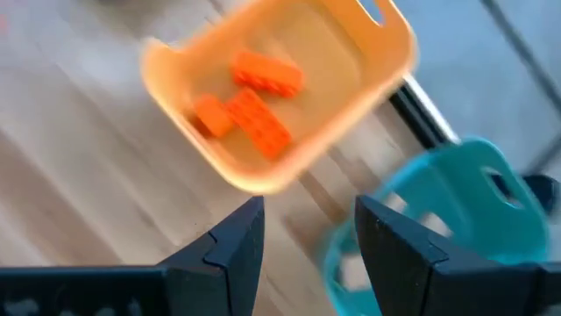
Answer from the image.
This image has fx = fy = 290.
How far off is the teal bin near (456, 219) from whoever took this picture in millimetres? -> around 330 mm
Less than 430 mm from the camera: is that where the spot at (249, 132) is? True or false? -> true
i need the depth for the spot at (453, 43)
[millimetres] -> around 1213 mm
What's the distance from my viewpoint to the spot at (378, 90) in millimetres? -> around 239 mm
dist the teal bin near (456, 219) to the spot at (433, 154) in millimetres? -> around 89 mm
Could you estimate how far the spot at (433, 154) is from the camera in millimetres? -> around 305 mm
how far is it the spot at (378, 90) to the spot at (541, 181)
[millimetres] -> around 259 mm
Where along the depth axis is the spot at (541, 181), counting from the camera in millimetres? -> around 334 mm
